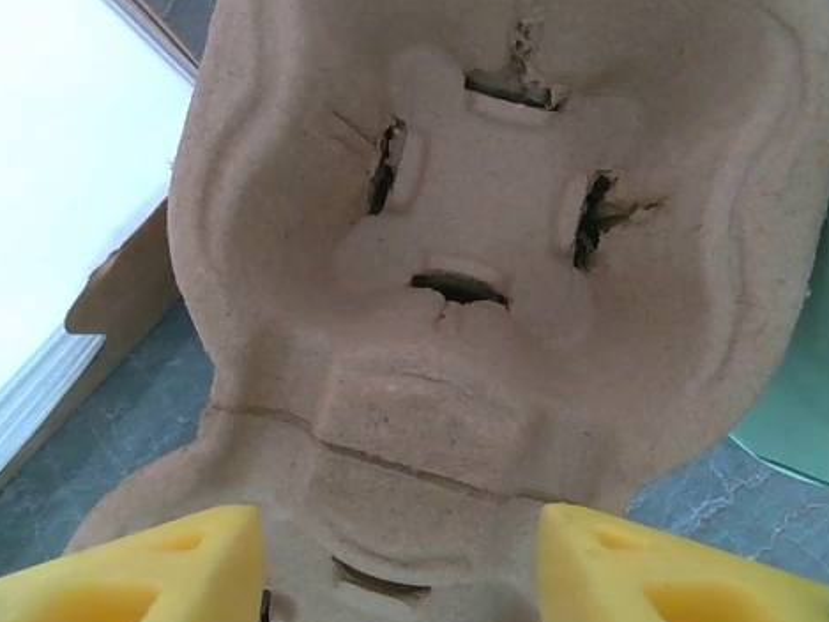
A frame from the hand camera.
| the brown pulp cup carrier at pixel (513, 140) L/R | Right. |
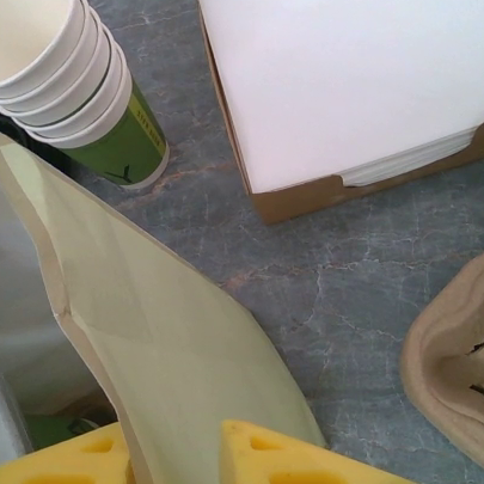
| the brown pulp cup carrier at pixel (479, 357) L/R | Right. |
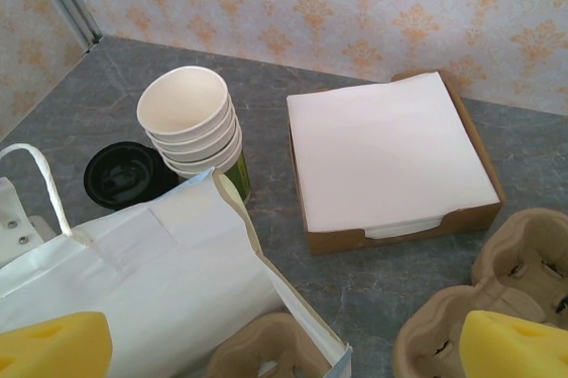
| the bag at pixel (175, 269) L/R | Left. |
